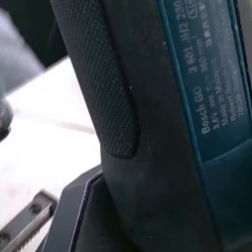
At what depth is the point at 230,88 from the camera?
0.064m

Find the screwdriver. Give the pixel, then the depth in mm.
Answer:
(164,49), 59 mm

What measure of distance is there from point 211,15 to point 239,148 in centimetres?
2.3

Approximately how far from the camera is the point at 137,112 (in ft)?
0.209

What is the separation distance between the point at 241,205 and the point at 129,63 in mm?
33

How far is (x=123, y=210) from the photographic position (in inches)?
3.02

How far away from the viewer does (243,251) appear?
72mm

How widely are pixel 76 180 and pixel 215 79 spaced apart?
0.130 ft

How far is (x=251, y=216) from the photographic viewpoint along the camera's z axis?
71mm

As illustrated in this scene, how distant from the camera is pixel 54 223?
7.4cm

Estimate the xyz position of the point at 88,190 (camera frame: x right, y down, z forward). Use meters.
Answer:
(-0.007, 0.013, 0.080)

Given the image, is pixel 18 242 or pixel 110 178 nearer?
pixel 110 178

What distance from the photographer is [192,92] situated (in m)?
0.062

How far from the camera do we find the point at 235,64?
0.208 feet

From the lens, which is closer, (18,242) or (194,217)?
(194,217)

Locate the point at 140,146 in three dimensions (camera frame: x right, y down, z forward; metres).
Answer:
(0.003, 0.003, 0.066)
